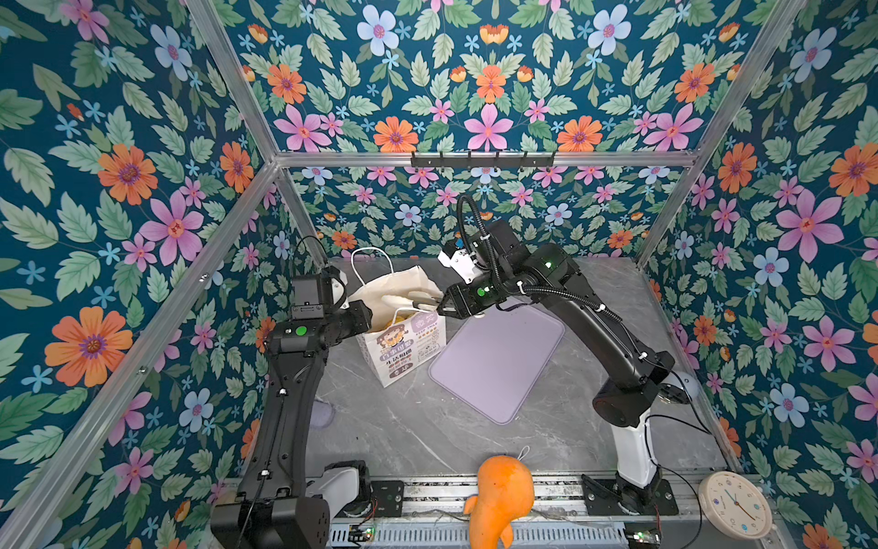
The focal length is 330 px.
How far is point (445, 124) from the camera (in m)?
0.888
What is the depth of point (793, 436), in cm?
71.5
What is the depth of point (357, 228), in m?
1.165
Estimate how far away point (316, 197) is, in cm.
106.9
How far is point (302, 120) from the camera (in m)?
0.880
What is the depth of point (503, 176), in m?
1.014
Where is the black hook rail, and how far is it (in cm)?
(442, 161), 93.6 cm
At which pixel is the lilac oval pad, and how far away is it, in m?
(323, 413), 0.859 m
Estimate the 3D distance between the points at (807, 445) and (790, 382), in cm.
12.3
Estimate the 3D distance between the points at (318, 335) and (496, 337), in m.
0.606
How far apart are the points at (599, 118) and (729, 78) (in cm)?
30.0
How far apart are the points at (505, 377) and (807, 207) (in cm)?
75.1
